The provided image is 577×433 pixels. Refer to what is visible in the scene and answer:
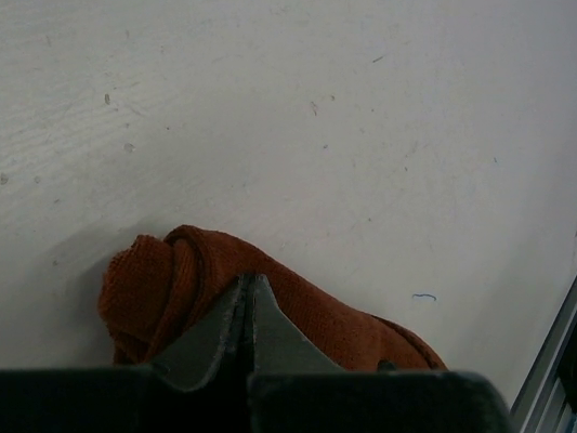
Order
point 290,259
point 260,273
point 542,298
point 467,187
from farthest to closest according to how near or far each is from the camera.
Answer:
point 542,298, point 467,187, point 290,259, point 260,273

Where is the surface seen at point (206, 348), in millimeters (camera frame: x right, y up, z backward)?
(-16, -26, -83)

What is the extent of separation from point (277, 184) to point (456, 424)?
0.548 ft

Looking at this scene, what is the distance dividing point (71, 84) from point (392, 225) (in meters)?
0.18

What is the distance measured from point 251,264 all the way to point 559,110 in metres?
0.40

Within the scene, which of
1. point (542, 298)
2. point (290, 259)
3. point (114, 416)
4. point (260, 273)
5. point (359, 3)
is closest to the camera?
point (114, 416)

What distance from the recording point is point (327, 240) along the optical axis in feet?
0.70

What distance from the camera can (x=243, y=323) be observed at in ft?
0.32

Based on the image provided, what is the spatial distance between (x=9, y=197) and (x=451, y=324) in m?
0.26

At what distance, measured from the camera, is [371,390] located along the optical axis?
33mm

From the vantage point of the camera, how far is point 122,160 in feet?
0.50

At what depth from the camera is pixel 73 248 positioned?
0.14 metres

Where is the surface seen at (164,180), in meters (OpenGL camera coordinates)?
(-0.048, 0.014, -0.161)

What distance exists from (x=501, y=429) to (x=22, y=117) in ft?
0.49

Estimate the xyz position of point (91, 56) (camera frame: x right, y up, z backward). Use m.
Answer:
(-0.070, 0.057, -0.146)

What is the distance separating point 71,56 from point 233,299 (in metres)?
0.10

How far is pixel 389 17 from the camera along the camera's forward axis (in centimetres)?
25.4

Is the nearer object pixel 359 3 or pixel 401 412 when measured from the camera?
pixel 401 412

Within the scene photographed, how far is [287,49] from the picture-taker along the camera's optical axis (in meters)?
0.20

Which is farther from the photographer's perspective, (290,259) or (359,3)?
(359,3)

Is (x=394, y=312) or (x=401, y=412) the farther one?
(x=394, y=312)

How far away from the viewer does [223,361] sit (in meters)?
0.08

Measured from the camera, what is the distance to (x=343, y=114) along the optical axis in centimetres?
22.5
